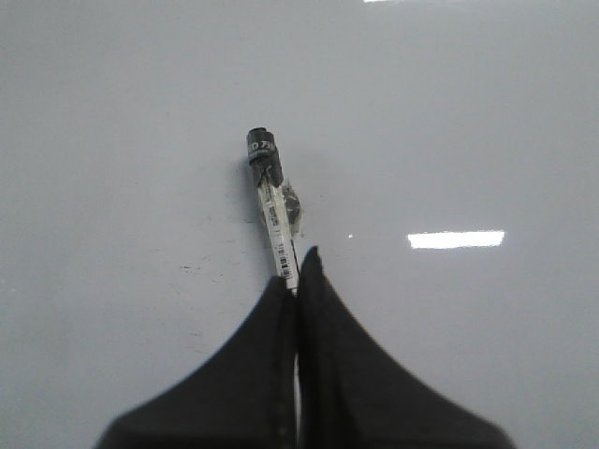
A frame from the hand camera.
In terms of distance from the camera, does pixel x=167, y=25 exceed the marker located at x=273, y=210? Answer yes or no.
yes
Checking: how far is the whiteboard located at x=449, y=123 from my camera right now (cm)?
about 34.3 cm
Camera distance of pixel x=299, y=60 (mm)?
about 354 mm
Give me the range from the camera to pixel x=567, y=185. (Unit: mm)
about 332 mm
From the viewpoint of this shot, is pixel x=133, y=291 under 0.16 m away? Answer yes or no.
no
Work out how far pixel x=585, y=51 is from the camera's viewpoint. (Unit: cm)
about 34.7 cm
